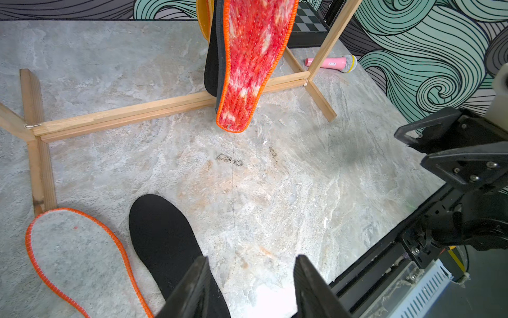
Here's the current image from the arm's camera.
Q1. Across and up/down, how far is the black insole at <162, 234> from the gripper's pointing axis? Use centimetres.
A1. Left: 13.8 centimetres, down: 13.2 centimetres.

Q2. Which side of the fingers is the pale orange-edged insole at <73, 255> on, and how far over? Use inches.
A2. Left: 9.6 inches.

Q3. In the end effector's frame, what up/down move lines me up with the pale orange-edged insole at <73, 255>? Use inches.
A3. Down: 5.1 inches.

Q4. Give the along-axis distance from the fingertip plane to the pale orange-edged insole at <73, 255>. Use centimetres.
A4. Roughly 10.1 centimetres.

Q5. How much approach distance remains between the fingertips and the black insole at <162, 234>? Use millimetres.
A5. Roughly 139 millimetres.

